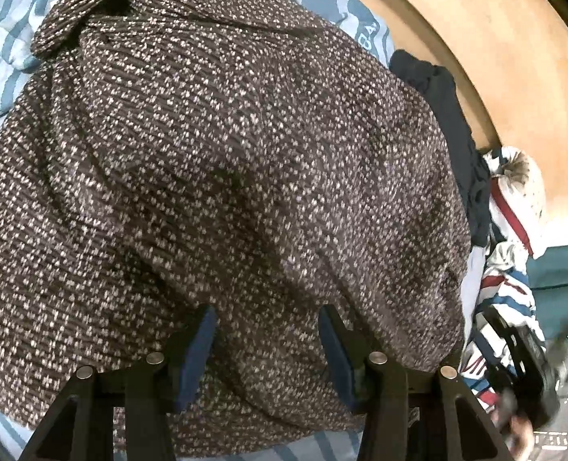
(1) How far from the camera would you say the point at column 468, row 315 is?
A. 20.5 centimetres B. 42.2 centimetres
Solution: B.
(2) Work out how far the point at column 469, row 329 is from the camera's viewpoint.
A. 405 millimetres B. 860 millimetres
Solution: A.
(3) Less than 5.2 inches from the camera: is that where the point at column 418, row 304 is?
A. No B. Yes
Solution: A.
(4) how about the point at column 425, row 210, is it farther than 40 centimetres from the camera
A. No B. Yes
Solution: A.
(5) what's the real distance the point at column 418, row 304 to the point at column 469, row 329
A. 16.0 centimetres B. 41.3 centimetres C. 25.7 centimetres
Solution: B.
